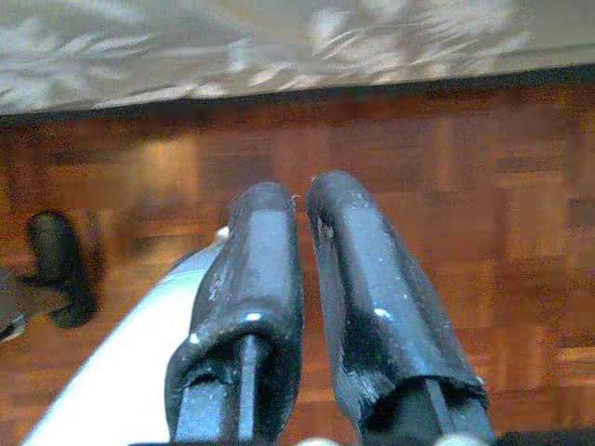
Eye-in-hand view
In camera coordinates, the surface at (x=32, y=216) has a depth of 65.6cm.
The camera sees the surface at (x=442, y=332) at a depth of 6.0cm.
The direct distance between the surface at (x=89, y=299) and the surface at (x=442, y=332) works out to 74.4cm.
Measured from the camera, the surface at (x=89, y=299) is 67.4cm away.
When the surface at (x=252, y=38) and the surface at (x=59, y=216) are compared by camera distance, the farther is the surface at (x=59, y=216).
